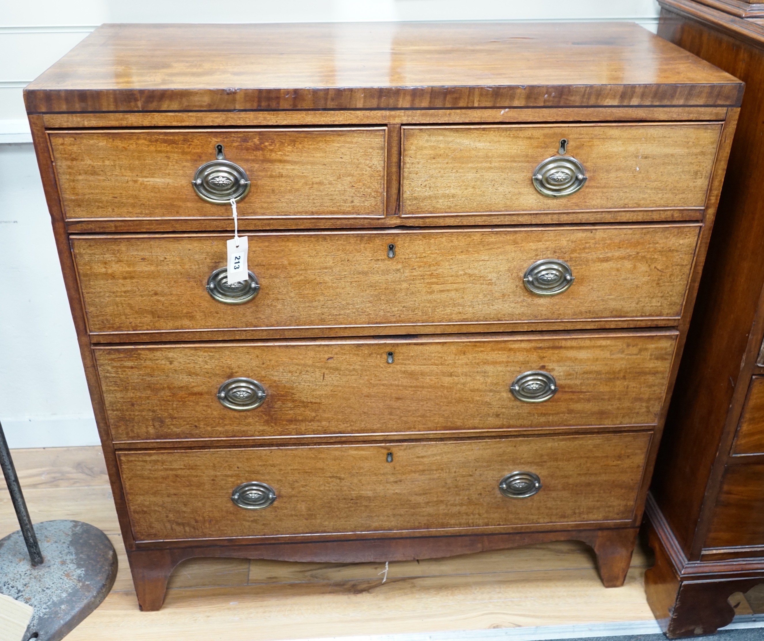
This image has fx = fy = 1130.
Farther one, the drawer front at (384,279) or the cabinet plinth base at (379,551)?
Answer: Looks like the cabinet plinth base.
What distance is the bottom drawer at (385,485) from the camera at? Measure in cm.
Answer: About 198 centimeters from the camera.
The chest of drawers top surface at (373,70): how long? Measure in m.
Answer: I'd put the chest of drawers top surface at (373,70) at 1.07 meters.
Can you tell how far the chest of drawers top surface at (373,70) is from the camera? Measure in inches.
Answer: The depth is 67 inches.
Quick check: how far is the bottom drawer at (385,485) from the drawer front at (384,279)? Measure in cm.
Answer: Roughly 41 centimeters.
